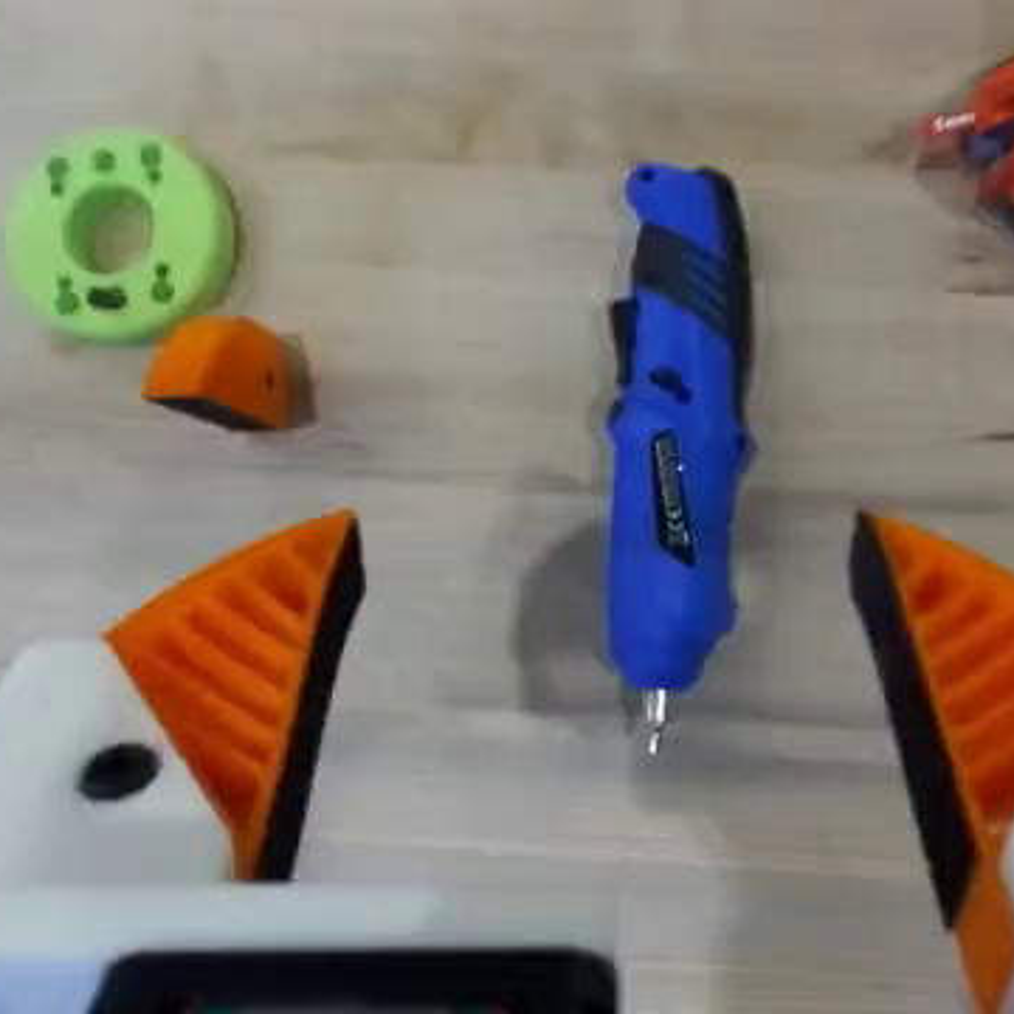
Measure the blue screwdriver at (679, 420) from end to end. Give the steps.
True span ≈ 19.7 cm
Endpoints: (675, 691), (684, 170)
Span in pixels = √((684 − 675)² + (691 − 170)²) = 521 px
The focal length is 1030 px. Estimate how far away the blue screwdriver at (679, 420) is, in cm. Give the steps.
Distance = focal length × true span / span in pixels = 1030 × 19.7 / 521 = 38.9 cm
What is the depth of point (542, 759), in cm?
41.5
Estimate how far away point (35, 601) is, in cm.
42.3
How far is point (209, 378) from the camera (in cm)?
34.7
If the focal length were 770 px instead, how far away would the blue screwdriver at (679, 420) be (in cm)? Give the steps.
Distance = focal length × true span / span in pixels = 770 × 19.7 / 521 = 29.1 cm
